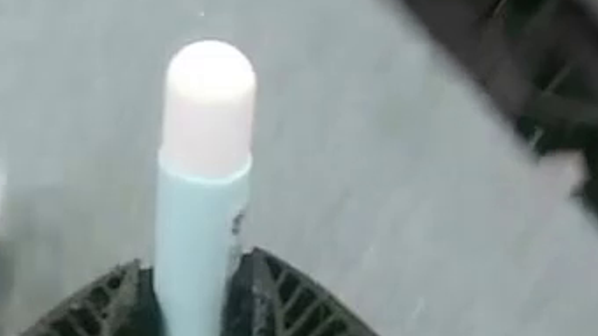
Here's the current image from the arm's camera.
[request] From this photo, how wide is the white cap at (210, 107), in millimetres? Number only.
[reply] 13
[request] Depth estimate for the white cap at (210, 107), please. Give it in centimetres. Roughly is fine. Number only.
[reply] 11
